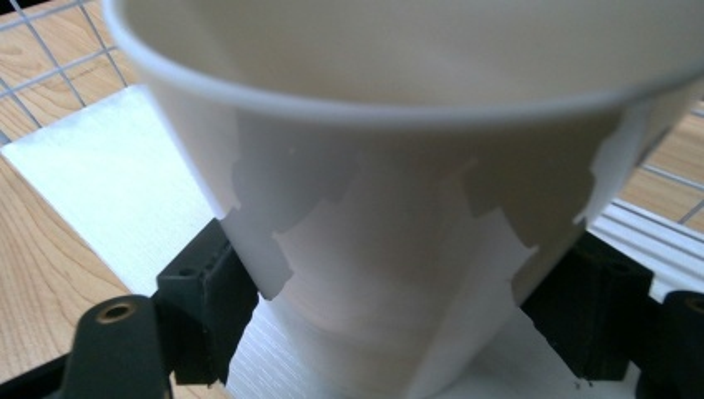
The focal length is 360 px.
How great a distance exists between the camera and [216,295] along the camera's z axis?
6.8 centimetres

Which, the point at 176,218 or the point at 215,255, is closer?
the point at 215,255

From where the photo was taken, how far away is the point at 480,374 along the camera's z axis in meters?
0.109

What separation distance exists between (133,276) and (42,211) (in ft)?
0.279

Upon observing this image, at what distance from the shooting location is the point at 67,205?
15.8 centimetres

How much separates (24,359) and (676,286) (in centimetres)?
23.6

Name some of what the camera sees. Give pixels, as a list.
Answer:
- cup (399, 192)

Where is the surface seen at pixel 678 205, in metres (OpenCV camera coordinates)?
(0.157, 0.003, 0.172)

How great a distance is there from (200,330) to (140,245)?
0.314 ft

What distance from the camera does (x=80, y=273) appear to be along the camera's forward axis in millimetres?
153

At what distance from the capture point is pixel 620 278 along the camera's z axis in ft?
0.208

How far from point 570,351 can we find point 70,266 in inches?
7.31

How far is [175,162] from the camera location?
173mm

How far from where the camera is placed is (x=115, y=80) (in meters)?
0.252

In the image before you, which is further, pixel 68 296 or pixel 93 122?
pixel 93 122

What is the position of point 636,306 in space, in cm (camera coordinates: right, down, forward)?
(5.2, 2.0, 6.5)

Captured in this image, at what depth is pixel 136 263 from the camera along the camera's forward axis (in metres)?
0.137

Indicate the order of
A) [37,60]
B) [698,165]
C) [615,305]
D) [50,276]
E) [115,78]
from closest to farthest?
[615,305]
[50,276]
[698,165]
[115,78]
[37,60]
